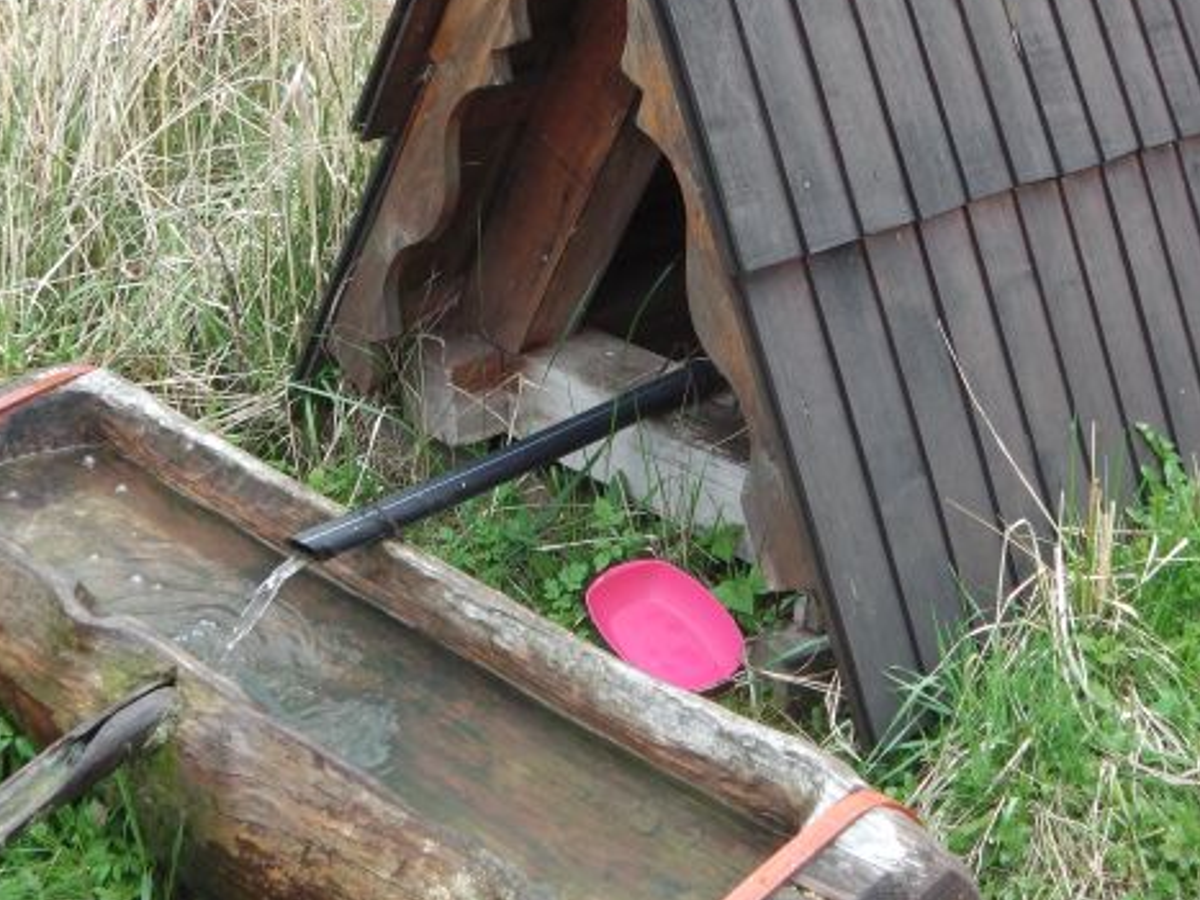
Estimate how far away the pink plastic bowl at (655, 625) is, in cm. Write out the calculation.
Edges: (604, 570), (729, 682)
Physical span ≈ 31.0 cm
Span in the image = √((729 − 604)² + (682 − 570)²) = 168 px
Focal length ≈ 1710 px
Depth = focal length × physical span ÷ span in the image = 1710 × 31.0 ÷ 168 = 315.5 cm
